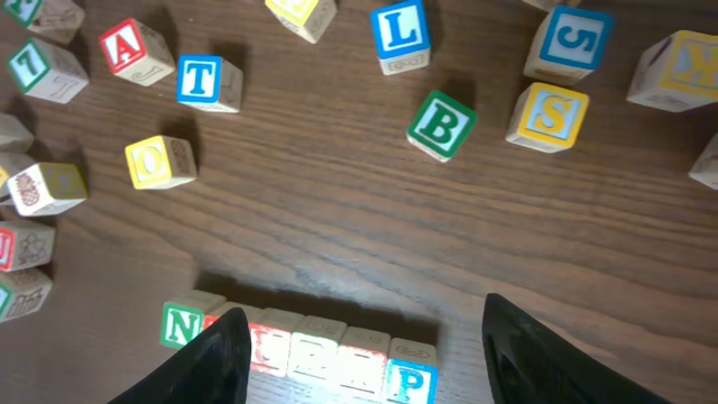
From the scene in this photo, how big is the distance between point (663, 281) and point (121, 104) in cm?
38.8

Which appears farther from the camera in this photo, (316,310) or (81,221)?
(81,221)

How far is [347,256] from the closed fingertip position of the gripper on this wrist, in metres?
0.154

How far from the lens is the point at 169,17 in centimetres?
26.8

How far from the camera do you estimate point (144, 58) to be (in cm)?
24.0

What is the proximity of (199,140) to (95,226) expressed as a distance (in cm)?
11.2

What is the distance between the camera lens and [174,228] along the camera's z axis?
0.892 feet

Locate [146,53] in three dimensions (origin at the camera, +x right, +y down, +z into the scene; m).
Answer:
(-0.138, -0.097, 0.239)

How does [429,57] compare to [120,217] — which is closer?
[429,57]

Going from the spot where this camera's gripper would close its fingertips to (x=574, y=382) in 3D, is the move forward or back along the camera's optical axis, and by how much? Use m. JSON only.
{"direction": "back", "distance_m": 0.038}

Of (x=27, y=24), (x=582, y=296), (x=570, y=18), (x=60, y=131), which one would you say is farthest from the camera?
(x=60, y=131)

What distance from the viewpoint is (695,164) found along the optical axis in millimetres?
209

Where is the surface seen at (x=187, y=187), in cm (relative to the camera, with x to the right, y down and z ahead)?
(-12.4, -0.9, 26.9)

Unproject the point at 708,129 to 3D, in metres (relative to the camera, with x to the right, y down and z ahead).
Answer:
(0.204, -0.041, 0.209)

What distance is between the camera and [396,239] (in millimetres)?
242

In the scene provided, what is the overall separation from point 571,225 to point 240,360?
21.1 cm

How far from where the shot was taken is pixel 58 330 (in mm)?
293

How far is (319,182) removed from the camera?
0.251 m

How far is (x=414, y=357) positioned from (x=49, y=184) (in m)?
0.279

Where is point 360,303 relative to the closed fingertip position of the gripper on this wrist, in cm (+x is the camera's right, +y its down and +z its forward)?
(0.4, 3.6, 15.3)

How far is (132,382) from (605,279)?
1.133 ft

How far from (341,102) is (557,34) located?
0.131 metres

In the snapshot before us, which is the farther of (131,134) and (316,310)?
(131,134)

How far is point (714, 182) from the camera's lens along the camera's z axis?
20.1cm

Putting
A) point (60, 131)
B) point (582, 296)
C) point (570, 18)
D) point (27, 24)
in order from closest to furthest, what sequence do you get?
point (570, 18), point (582, 296), point (27, 24), point (60, 131)

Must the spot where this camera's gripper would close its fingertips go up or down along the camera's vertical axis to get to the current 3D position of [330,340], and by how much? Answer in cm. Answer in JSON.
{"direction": "down", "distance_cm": 5.2}

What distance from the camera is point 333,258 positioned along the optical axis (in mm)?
250
